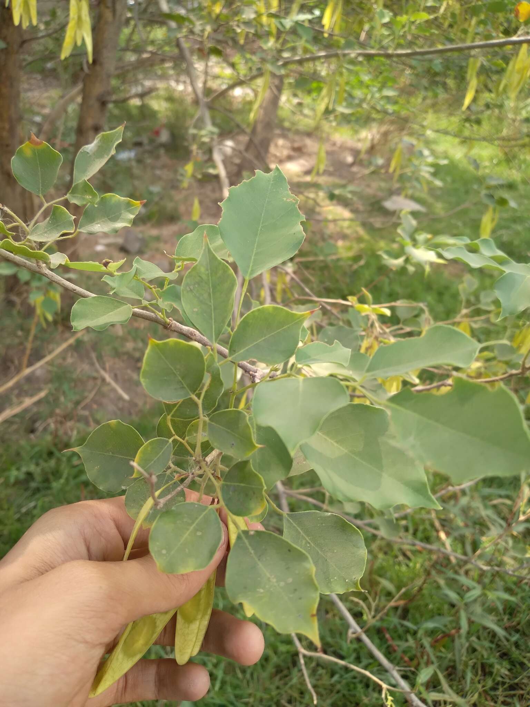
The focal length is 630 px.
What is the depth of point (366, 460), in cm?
26.3
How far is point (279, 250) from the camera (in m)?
0.316
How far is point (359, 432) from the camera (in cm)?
26.5
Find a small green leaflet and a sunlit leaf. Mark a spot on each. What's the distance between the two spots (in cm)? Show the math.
Small green leaflet: pixel (365, 459), depth ~ 26.3 cm
Sunlit leaf: pixel (329, 548), depth ~ 31.6 cm
Gap in the image plane ~ 5.4 cm
Depth gap = 31.6 - 26.3 = 5.3 cm
Distance = sqrt(gap in the image plane**2 + depth gap**2) = sqrt(5.4**2 + 5.3**2) = 7.6 cm
